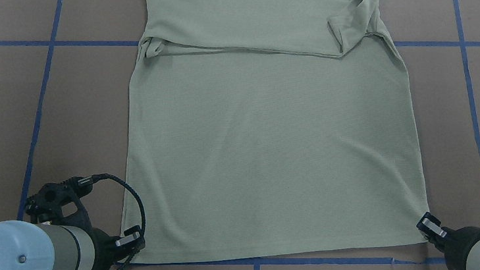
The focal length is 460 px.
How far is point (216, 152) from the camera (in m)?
0.82
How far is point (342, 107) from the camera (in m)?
0.85
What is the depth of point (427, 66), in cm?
88.8
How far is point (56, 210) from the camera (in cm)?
58.8
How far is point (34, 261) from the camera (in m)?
0.44
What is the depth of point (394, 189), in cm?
78.9
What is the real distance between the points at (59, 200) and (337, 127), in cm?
46.9
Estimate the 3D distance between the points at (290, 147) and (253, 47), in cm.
20.7
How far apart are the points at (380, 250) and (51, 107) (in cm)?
64.0
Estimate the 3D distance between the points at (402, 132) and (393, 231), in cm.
17.5
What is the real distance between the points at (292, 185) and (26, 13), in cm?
63.1
